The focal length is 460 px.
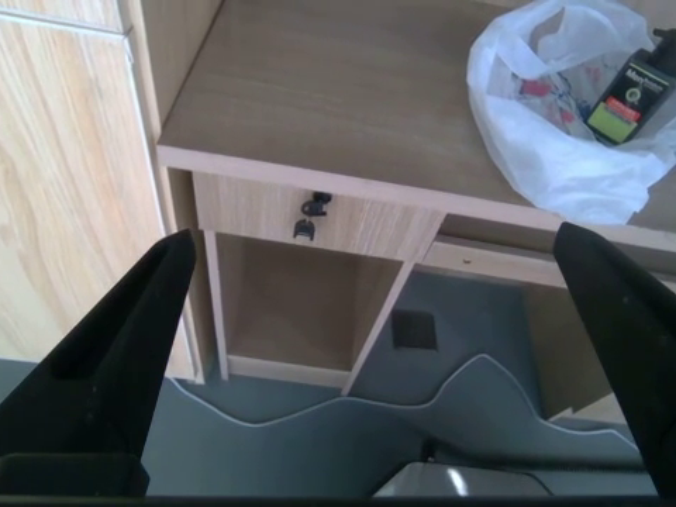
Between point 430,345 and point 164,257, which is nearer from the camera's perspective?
point 164,257

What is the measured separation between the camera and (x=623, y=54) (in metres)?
0.627

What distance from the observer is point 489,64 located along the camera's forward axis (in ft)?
1.778

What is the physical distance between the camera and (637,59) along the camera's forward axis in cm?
56.1

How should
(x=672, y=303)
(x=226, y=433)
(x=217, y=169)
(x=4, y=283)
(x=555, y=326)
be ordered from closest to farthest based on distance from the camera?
(x=672, y=303), (x=217, y=169), (x=4, y=283), (x=226, y=433), (x=555, y=326)

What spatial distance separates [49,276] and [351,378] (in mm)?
594

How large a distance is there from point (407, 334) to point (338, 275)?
0.238 m

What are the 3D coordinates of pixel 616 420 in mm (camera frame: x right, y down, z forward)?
(640, 386, 1069)

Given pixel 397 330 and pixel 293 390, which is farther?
pixel 397 330

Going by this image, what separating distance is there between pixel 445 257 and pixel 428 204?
0.121 meters

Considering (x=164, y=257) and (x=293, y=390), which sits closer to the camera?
(x=164, y=257)

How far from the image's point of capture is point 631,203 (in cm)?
49.6

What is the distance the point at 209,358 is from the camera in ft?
3.223

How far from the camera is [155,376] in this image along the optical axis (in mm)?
103

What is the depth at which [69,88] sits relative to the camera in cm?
42.5

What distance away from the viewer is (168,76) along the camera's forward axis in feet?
1.572

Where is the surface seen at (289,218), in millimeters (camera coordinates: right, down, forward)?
(-60, -40, 562)

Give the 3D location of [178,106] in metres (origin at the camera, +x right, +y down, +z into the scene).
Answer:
(-0.179, -0.163, 0.513)

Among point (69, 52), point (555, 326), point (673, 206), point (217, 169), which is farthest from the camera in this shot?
point (555, 326)

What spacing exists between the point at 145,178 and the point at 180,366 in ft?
1.688

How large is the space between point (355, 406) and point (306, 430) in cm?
12.6

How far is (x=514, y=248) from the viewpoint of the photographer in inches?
23.95

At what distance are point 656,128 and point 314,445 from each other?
2.747 ft
